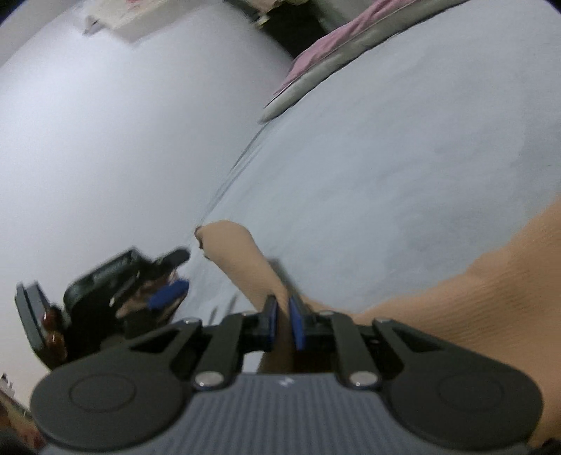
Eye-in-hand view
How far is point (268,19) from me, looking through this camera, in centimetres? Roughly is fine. 158 centimetres
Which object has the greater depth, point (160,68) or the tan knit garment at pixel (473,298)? point (160,68)
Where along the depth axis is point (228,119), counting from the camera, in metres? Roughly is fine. 1.63 metres
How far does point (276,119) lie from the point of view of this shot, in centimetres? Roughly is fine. 83 centimetres
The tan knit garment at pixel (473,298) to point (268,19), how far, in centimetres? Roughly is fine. 238 centimetres
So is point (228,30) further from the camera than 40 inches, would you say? yes
